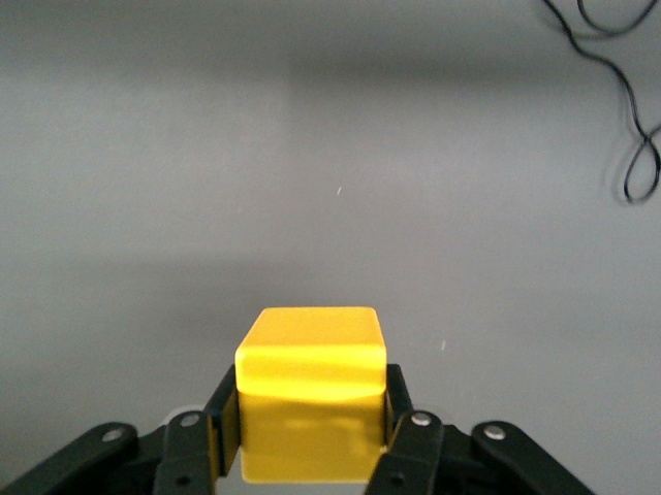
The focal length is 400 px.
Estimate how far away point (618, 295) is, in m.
0.485
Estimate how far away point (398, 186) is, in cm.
46.9
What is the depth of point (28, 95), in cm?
46.5
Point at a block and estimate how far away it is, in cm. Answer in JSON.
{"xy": [311, 396], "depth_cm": 12.8}
